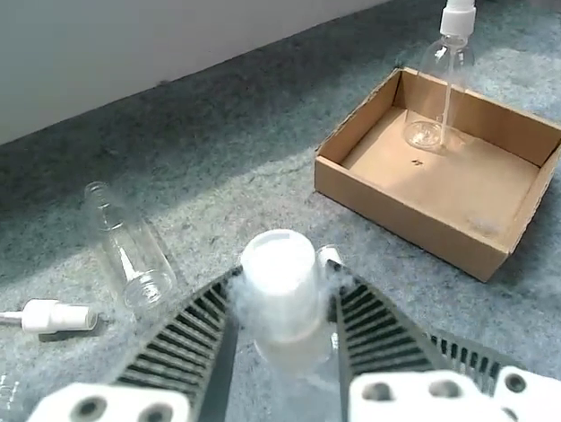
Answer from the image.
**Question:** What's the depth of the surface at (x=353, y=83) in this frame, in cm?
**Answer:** Maybe 44.5 cm.

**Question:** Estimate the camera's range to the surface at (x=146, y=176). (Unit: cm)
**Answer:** That's 36.8 cm.

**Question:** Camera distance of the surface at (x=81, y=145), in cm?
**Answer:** 39.5 cm or so.

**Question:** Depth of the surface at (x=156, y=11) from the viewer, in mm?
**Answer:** Roughly 398 mm from the viewpoint.

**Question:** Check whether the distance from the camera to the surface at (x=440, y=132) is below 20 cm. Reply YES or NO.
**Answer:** NO.

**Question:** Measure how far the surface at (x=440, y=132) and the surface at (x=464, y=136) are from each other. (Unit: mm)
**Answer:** Best guess: 28 mm.

